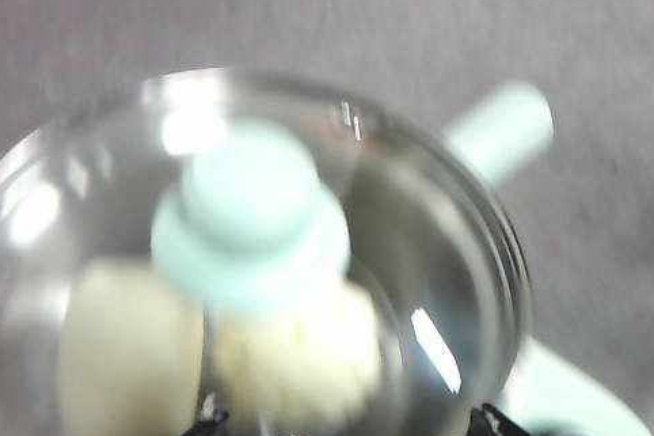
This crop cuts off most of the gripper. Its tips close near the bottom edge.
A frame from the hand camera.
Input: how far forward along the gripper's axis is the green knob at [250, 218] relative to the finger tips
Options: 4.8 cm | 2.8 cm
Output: 2.8 cm
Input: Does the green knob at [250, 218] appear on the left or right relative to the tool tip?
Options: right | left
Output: left
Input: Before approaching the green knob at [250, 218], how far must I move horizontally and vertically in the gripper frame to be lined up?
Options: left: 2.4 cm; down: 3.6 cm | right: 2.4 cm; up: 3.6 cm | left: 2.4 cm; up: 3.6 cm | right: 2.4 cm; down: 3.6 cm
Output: left: 2.4 cm; up: 3.6 cm
